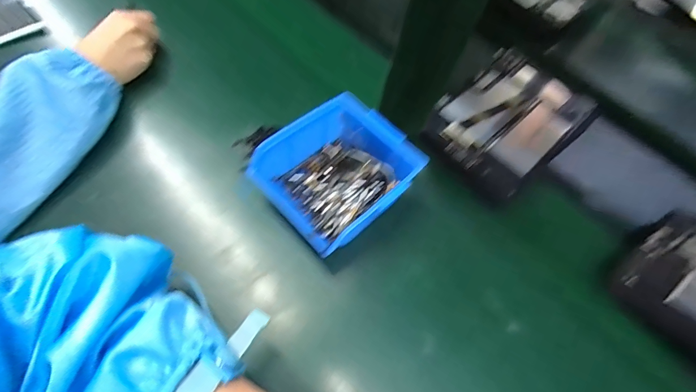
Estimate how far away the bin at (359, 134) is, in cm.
35.1
